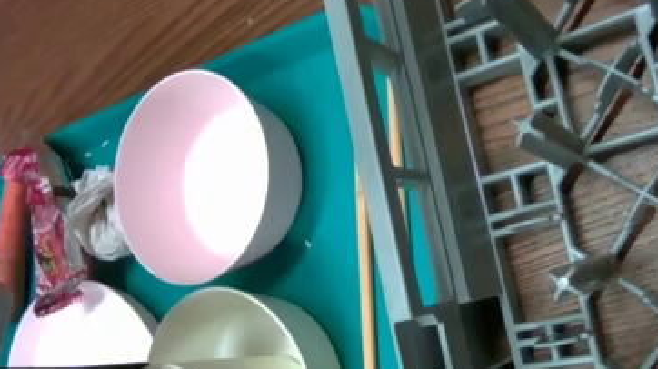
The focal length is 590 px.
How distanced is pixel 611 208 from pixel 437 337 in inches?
4.08

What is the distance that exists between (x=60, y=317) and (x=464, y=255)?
348 mm

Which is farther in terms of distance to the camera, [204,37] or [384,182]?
[204,37]

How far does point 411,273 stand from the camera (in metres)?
0.21

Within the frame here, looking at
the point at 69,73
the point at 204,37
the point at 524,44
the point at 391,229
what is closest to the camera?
the point at 391,229

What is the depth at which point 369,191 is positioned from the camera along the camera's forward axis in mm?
212

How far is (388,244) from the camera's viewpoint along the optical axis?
0.679 ft

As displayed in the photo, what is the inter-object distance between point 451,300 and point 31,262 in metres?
0.40

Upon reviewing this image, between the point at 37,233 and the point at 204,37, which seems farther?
the point at 37,233

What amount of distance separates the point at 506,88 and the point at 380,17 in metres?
0.07

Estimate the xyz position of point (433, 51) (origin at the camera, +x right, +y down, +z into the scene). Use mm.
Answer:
(49, -61, 274)

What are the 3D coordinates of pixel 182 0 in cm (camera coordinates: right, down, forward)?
(-9.7, -12.5, 43.0)

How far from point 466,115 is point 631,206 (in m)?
0.09

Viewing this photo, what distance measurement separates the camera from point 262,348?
350 mm

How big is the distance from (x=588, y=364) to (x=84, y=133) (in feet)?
1.25

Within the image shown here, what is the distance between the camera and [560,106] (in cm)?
25.5

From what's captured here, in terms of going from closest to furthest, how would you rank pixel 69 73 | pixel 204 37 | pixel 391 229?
1. pixel 391 229
2. pixel 204 37
3. pixel 69 73

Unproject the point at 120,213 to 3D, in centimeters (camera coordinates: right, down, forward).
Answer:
(-12.2, 1.8, 37.1)

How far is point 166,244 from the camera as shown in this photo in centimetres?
37.0

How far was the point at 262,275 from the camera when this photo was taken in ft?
1.21

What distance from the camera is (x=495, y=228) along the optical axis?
0.896 feet

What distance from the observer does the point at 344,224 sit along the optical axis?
0.34m
